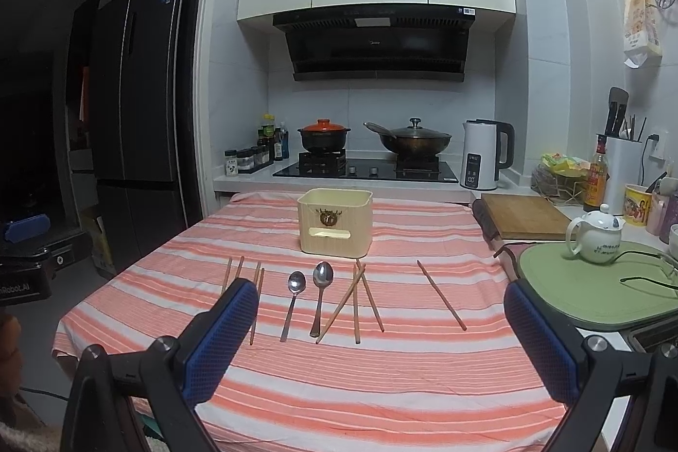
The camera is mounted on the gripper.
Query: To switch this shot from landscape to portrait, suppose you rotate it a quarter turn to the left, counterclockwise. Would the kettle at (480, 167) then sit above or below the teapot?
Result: below
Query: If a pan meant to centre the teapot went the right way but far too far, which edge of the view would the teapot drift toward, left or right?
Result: left
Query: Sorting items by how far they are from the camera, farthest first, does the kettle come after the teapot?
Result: no
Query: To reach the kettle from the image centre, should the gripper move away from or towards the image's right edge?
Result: towards
